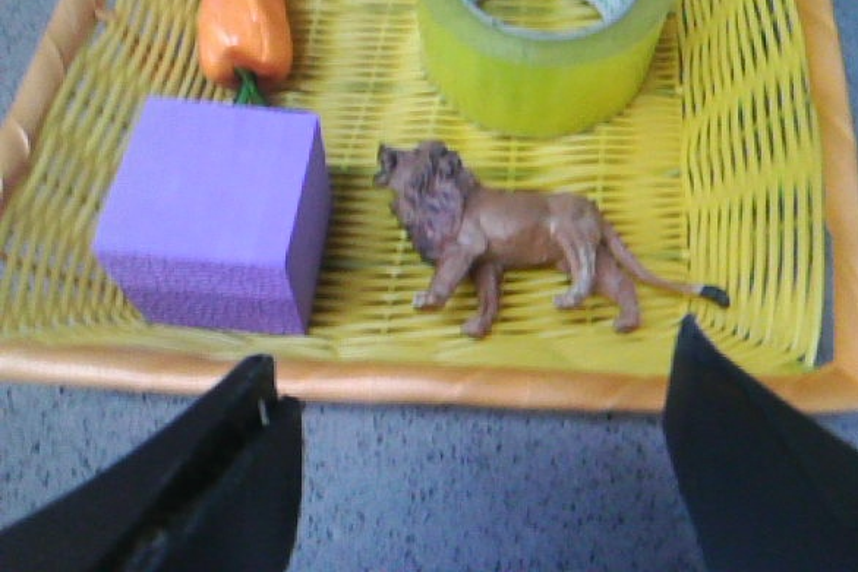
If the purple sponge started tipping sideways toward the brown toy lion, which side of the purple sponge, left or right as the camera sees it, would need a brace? Right
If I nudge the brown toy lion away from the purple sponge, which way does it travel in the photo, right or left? Right
